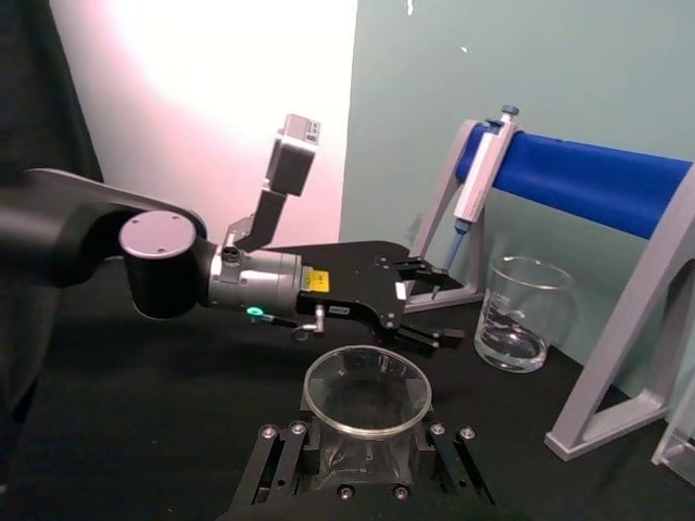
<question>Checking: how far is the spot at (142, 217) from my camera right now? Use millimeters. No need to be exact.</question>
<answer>345</answer>
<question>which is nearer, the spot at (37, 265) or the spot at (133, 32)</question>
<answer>spot at (37, 265)</answer>
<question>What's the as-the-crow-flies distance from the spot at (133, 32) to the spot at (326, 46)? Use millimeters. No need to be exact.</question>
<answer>409</answer>
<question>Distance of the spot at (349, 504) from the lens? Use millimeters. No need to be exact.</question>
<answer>96</answer>
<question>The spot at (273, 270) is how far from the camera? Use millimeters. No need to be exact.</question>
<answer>365</answer>
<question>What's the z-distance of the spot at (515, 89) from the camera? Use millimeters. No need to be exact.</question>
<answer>604</answer>
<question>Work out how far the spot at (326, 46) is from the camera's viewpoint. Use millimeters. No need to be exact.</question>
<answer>991</answer>
